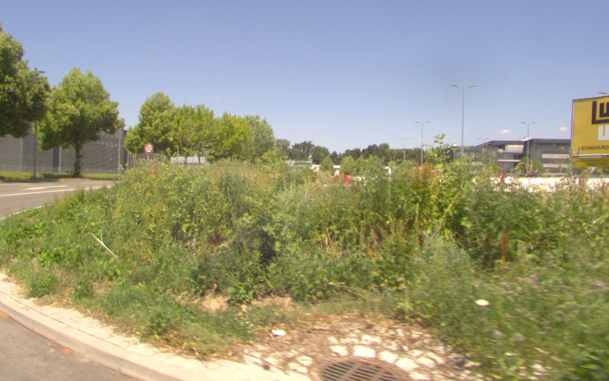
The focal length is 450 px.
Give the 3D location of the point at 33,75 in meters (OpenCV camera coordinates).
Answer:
(-18.39, -7.45, 28.33)

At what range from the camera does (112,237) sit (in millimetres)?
7572

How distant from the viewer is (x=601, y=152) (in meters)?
10.1

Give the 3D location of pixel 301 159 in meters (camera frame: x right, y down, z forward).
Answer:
(-0.50, -4.42, 66.40)

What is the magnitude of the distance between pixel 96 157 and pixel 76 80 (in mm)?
25485

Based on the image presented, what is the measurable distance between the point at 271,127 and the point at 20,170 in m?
45.6

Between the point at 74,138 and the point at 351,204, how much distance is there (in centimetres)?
3653

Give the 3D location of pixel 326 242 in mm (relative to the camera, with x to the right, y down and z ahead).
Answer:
(341, 810, 7369)

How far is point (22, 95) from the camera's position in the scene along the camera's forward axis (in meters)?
26.6

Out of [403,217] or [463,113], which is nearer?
[403,217]

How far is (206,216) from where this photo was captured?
344 inches

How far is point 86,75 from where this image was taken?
38599 mm

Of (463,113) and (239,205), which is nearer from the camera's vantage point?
(239,205)

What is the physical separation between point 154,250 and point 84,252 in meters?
1.28

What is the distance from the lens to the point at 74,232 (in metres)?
8.29

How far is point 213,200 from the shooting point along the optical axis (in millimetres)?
8008

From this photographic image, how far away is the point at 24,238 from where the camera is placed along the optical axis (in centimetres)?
834

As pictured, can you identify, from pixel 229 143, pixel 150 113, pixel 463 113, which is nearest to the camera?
pixel 463 113

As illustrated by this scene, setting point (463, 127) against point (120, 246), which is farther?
point (463, 127)

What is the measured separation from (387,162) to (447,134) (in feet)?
7.66

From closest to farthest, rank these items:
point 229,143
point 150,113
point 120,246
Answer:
point 120,246
point 150,113
point 229,143

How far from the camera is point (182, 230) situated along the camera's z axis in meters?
7.44

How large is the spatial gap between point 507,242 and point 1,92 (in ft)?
99.3
